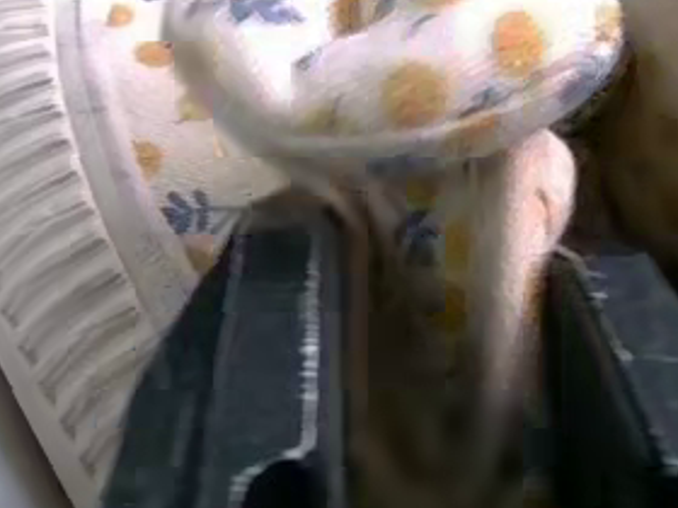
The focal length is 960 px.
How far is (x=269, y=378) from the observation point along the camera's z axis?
0.07m

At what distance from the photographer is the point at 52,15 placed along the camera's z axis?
0.382ft

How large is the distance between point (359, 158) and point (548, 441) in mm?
29

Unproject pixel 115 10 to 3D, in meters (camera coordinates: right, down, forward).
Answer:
(-0.028, -0.030, 0.117)

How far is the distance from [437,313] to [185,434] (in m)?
0.03

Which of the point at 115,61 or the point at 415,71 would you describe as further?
the point at 115,61

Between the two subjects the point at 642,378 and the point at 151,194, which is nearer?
the point at 642,378

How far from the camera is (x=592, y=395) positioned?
76 mm

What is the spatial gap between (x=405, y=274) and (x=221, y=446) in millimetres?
30

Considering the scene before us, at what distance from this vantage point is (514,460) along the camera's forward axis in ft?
0.27

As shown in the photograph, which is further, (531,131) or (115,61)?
(115,61)

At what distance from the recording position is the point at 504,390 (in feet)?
0.28

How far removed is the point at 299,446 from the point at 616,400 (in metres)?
0.02

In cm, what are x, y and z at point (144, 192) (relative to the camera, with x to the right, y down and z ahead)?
(-2.0, -0.6, 9.9)

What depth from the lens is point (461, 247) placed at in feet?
0.28

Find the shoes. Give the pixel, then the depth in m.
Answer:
[408,64], 0.075 m

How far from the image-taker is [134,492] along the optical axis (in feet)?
0.20

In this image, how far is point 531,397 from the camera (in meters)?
0.08
